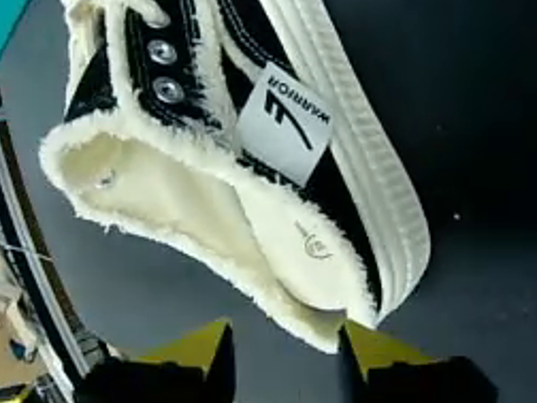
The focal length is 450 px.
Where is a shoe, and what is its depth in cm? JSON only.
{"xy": [222, 137], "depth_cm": 14.6}
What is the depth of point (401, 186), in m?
0.182
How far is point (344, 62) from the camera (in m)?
0.189
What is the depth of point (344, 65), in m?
0.189
